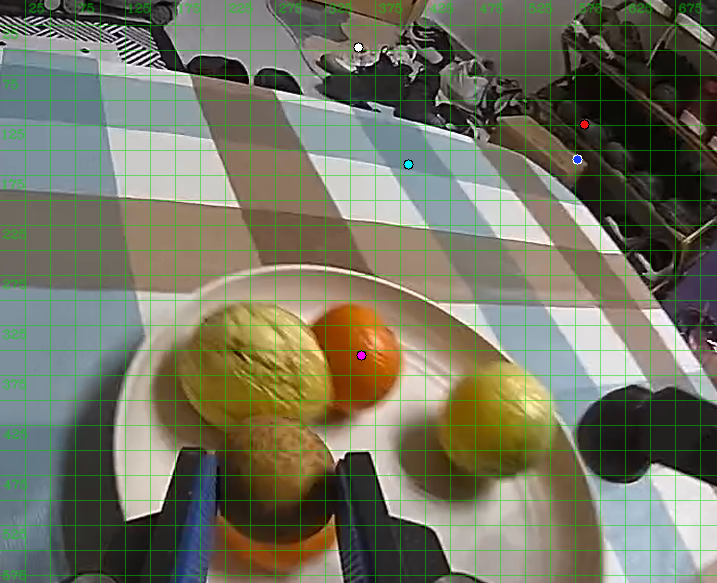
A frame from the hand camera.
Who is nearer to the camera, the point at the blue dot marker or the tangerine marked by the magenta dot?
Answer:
the tangerine marked by the magenta dot
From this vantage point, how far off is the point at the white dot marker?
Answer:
2.096 m
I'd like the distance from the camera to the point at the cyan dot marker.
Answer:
0.463 m
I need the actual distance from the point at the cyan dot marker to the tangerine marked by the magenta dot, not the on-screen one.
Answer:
0.259 m
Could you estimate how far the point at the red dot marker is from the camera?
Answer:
1.676 m
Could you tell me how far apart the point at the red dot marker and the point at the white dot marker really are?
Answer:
0.848 m
